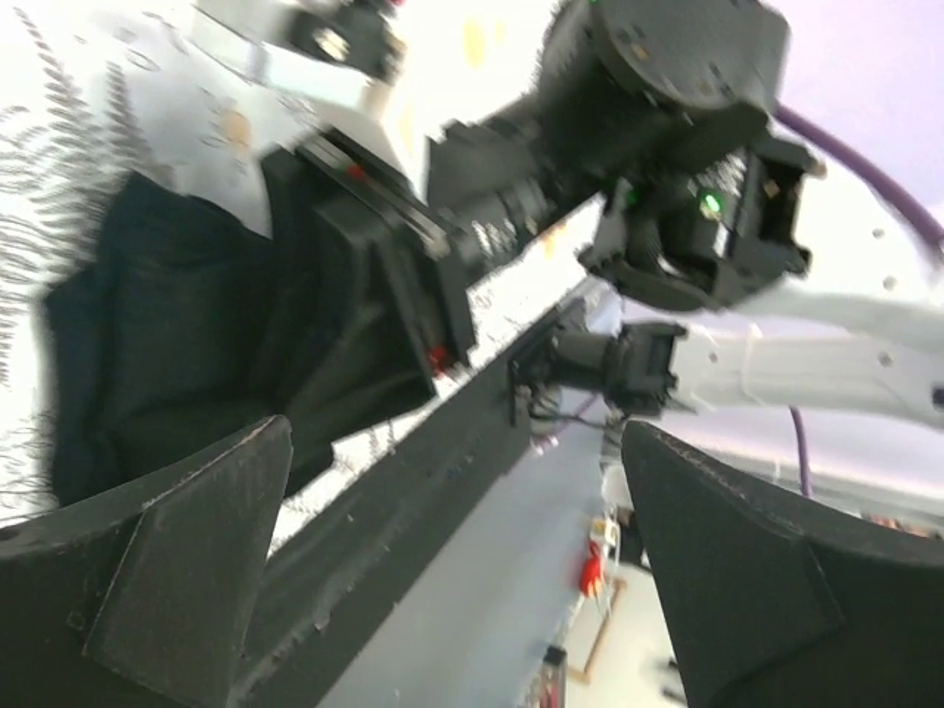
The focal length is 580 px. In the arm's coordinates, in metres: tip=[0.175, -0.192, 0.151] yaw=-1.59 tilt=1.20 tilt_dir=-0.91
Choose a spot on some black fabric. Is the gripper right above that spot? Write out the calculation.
Black fabric: pixel (171, 347)
Spot straight below the gripper: (151, 371)
Error right in the image ≈ 0.008 m
Error up in the image ≈ 0.007 m
Image right, in the arm's axes = (cos(yaw), sin(yaw)) = (cos(-1.59), sin(-1.59)) = (-0.019, -1.000)
Image up, in the arm's axes = (-sin(yaw), cos(yaw)) = (1.000, -0.019)
Move = error right × image right + error up × image up = 0.008 × (-0.019, -1.000) + 0.007 × (1.000, -0.019) = (0.007, -0.008) m
Goal = tip + move = (0.175, -0.192) + (0.007, -0.008) = (0.182, -0.200) m
Length of the move = √(0.007² + (-0.008)²) = 0.011 m
Lined up (within 0.02 m)? 0.011 < 0.02, so yes
